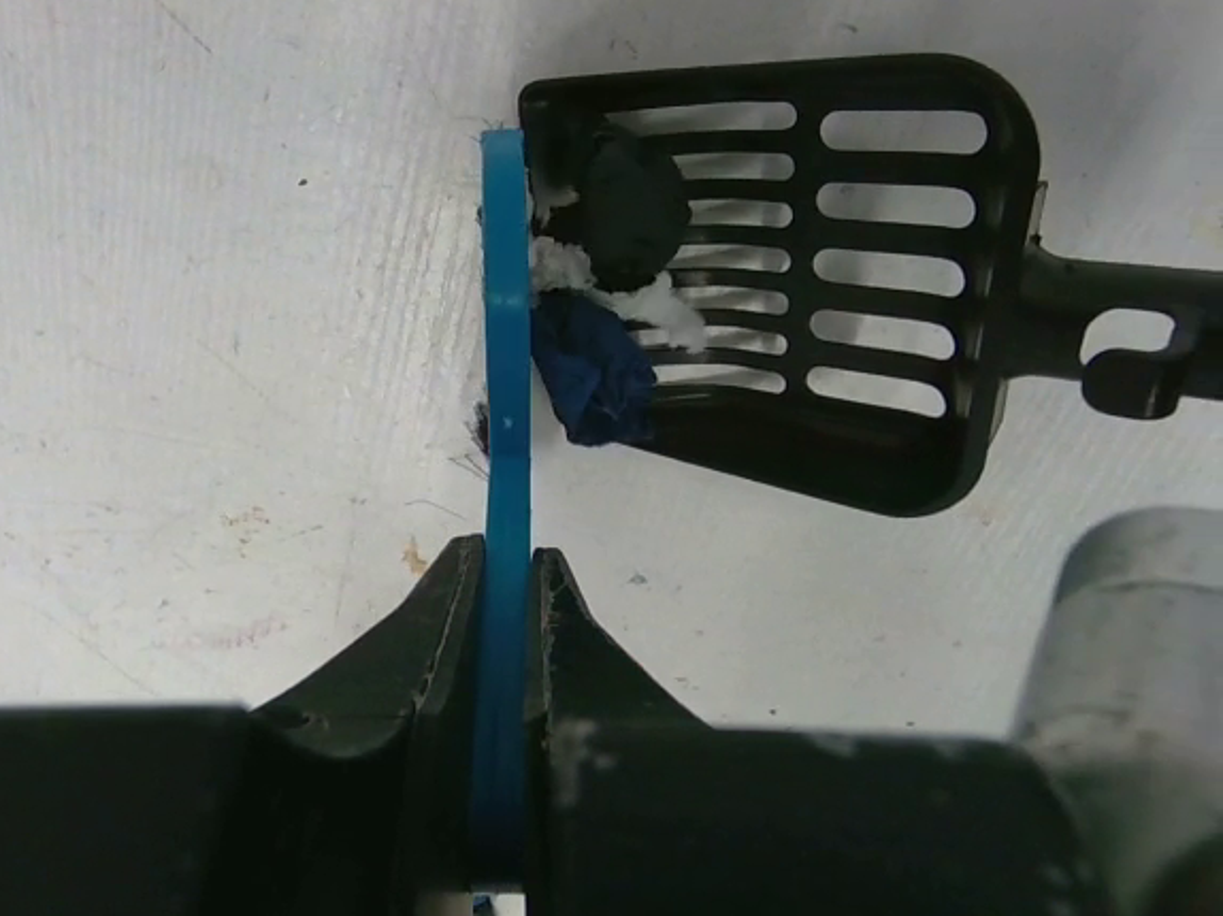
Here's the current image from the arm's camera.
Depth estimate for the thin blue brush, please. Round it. about 13 centimeters
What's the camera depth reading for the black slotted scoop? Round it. about 19 centimeters
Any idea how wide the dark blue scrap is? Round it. about 3 centimeters
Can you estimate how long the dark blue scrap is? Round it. about 4 centimeters
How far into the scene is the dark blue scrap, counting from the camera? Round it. about 21 centimeters
